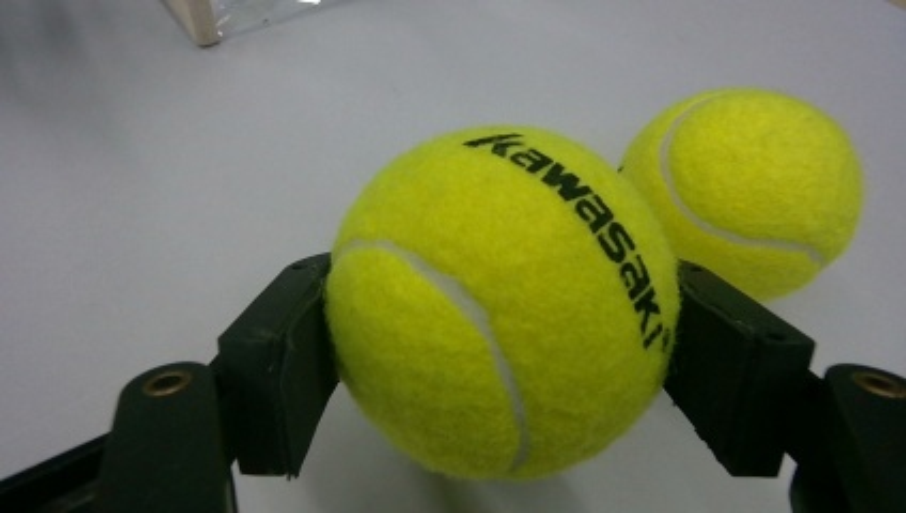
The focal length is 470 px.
the yellow tennis ball at (505, 293) width across (millimetres): 59
the yellow tennis ball at (505, 293) depth value (millimetres): 65
